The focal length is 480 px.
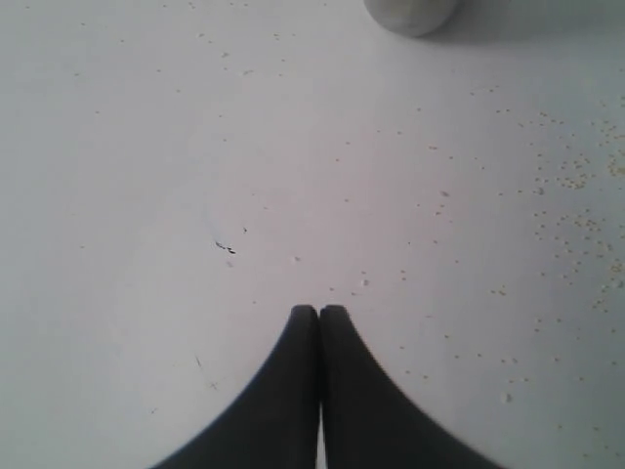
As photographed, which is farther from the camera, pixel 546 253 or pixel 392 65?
pixel 392 65

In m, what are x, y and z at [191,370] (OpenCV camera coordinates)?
(-0.070, 0.092, 0.283)

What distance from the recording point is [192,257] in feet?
1.00

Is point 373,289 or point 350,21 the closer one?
point 373,289

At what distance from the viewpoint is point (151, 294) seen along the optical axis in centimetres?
29.9

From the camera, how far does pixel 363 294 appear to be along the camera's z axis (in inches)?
11.50

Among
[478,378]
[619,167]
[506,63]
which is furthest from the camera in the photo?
[506,63]

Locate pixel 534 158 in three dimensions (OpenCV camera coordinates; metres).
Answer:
(0.145, -0.035, 0.314)

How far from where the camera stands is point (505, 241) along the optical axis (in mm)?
298

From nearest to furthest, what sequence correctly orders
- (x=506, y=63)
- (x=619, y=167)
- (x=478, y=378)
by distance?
(x=478, y=378), (x=619, y=167), (x=506, y=63)

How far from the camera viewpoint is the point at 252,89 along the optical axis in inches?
13.56

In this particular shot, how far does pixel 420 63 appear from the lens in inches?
13.50

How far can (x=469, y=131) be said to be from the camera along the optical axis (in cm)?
32.4

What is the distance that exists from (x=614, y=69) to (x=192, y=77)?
0.29 metres

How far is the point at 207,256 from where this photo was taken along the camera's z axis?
305 millimetres

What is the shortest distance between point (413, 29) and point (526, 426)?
0.847 ft

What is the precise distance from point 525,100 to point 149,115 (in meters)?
0.26

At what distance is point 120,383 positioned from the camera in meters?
0.28

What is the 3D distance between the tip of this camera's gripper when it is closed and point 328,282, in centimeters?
17.6

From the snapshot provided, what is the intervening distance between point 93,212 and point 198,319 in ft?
0.34

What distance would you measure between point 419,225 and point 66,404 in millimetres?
235

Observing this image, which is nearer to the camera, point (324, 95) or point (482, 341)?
point (482, 341)

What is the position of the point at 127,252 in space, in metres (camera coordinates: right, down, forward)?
(-0.117, 0.025, 0.309)

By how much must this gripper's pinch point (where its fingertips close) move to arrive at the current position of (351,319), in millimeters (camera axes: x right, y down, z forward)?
(22, 32, 168)

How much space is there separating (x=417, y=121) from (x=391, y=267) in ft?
0.34

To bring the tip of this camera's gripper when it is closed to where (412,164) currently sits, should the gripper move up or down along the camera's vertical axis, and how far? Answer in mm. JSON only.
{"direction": "up", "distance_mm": 64}

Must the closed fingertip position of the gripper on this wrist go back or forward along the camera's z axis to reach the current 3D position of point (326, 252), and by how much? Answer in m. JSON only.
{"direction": "forward", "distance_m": 0.182}
